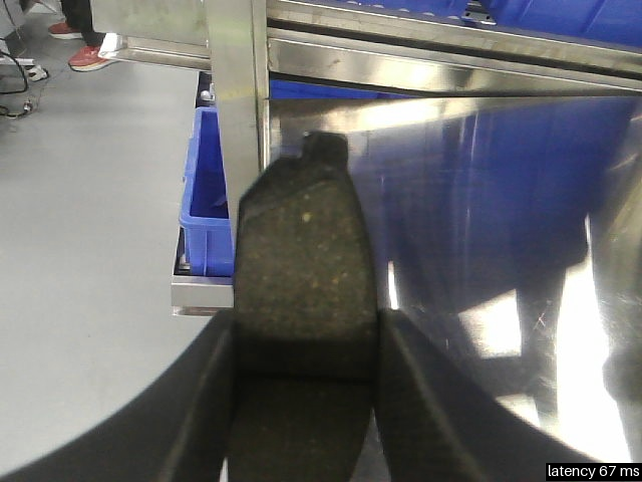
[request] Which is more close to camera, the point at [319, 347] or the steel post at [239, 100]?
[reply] the point at [319, 347]
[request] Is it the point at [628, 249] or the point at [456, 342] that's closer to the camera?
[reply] the point at [456, 342]
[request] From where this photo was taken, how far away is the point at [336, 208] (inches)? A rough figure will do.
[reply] 4 inches
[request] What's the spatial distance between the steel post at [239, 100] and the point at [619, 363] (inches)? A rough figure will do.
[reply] 18 inches
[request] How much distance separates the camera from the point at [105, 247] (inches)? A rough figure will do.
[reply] 57 inches
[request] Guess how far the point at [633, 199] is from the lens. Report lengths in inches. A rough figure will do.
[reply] 19 inches
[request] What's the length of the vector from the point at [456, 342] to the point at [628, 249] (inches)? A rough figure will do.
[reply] 8 inches
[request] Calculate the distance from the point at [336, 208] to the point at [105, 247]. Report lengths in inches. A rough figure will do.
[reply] 57 inches
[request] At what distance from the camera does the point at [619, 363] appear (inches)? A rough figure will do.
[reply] 14 inches
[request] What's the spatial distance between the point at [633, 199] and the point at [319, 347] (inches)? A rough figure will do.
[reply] 19 inches
